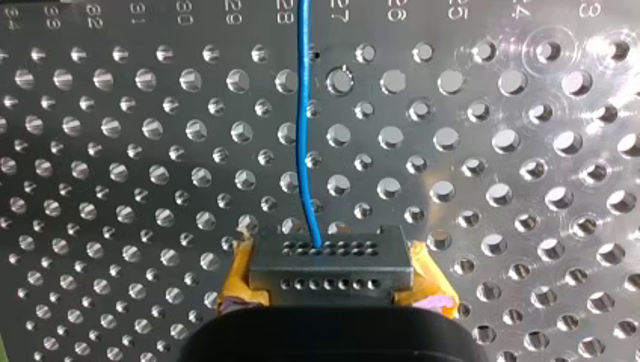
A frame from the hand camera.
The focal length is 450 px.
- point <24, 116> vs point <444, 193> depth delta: 3.3 cm
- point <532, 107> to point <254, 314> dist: 12.3 cm
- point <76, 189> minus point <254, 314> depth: 13.1 cm
